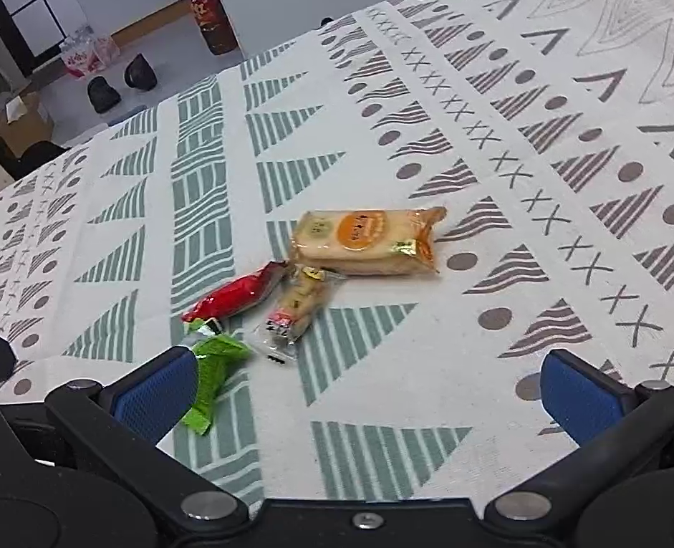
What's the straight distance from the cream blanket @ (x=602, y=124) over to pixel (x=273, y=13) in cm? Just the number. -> 135.6
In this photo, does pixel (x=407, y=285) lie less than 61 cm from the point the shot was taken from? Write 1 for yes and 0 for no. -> 1
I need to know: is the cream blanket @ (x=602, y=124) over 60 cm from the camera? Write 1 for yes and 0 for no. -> 0
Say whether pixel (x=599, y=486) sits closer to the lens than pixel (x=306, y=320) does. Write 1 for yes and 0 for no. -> 1
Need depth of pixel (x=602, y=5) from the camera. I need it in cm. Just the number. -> 38.9
